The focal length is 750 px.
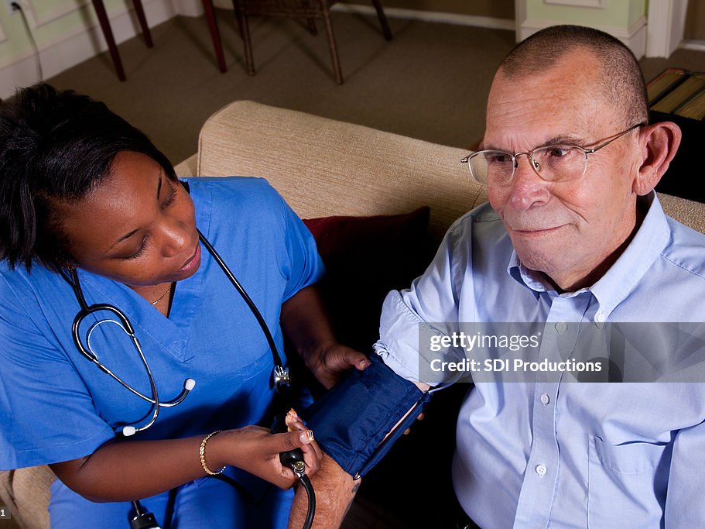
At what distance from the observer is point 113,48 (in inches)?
161

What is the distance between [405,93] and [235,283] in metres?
2.56

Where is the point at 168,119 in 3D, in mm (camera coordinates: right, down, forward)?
(-942, -740, 3799)

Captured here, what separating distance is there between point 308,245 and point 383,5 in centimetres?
341

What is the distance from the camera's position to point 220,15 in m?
4.89

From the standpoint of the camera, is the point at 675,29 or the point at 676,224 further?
the point at 675,29

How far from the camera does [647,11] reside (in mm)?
3397

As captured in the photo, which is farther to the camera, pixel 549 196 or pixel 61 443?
pixel 61 443

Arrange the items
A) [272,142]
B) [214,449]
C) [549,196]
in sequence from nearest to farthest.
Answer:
1. [549,196]
2. [214,449]
3. [272,142]

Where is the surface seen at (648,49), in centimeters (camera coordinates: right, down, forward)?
(137, -100, 348)

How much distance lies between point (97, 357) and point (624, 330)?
2.66 ft

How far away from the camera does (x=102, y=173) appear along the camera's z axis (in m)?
1.05

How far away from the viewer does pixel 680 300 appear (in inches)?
37.8

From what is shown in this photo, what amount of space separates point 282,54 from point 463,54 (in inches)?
41.4

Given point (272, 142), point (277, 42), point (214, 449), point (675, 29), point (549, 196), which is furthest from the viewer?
point (277, 42)

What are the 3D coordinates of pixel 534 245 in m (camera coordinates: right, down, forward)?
(0.24, -0.03, 0.99)

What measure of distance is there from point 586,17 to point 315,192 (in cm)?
233

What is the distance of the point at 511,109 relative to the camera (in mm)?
963

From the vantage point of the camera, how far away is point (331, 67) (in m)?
4.02

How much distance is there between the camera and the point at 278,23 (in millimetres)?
4650

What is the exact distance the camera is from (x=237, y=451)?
1176 millimetres

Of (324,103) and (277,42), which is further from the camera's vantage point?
(277,42)

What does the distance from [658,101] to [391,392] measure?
86 centimetres
